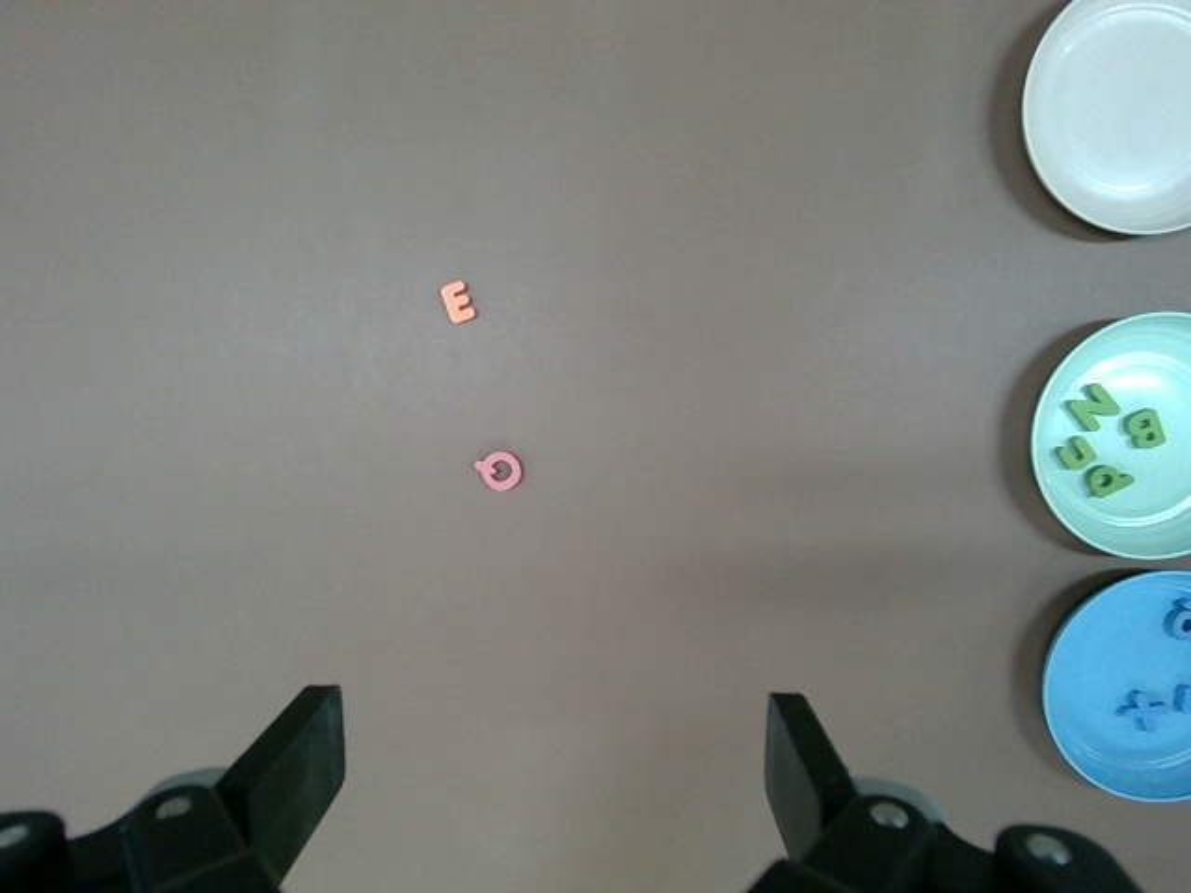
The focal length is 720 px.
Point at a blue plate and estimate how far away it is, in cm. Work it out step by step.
Pixel: (1119, 665)
Edge pixels: (1116, 585), (1116, 793)
Size in the image = 793 - 585 = 208 px
True size: about 17.7 cm
Distance from the camera = focal length * true size / size in the image = 720 * 17.7 / 208 = 61.3 cm
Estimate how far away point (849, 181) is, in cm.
58.1
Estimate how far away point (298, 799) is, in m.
0.129
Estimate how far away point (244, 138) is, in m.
0.590
